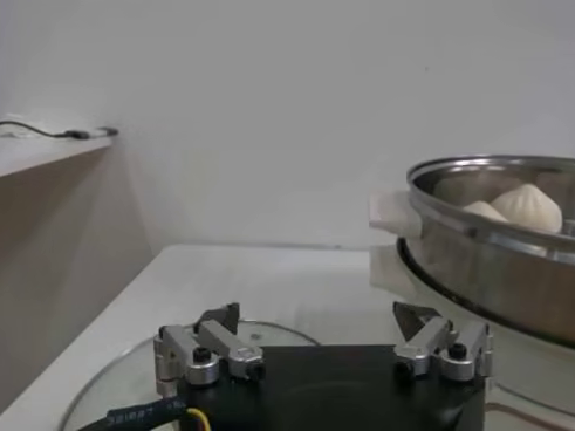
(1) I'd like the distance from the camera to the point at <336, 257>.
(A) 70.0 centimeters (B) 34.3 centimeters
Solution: A
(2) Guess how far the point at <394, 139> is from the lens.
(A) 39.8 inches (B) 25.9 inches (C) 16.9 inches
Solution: B
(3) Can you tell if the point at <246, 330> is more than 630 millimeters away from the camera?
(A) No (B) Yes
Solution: A
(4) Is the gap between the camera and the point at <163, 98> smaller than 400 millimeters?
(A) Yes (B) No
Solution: B
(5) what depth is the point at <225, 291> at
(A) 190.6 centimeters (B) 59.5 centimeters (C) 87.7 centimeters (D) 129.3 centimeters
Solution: B
